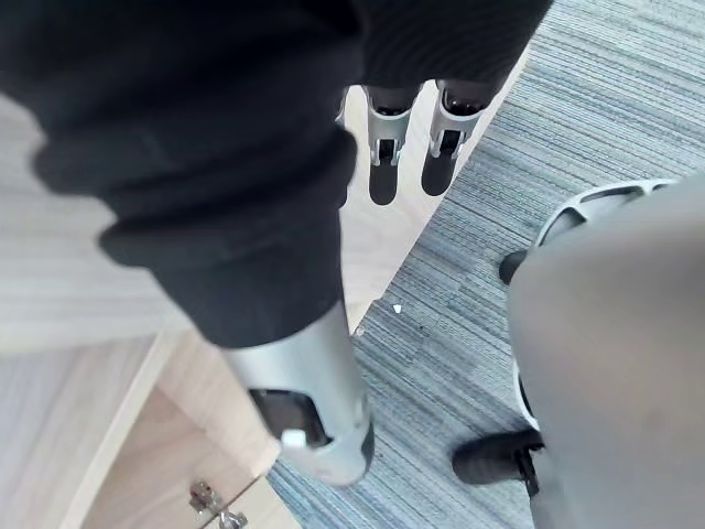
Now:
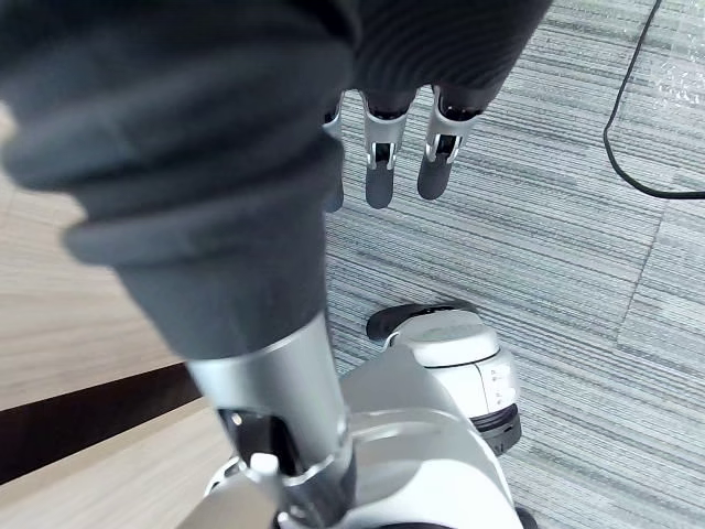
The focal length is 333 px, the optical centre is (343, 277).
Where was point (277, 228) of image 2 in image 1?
on the gripper
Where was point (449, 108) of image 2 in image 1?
on the gripper
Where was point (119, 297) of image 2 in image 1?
[356, 214]
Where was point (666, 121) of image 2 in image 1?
out of view
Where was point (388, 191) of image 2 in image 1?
on the gripper
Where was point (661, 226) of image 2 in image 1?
out of view
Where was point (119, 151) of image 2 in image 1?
on the gripper
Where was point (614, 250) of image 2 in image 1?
out of view
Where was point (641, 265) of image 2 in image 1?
out of view
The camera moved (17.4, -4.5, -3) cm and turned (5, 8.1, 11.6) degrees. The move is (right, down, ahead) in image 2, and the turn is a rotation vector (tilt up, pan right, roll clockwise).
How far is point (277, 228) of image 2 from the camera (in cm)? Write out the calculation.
Same point in image 1: it moves with the camera, so can't triangulate
Estimated depth ≈ 5.2 cm
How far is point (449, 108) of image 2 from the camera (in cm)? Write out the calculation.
Same point in image 1: it moves with the camera, so can't triangulate
Estimated depth ≈ 12.3 cm
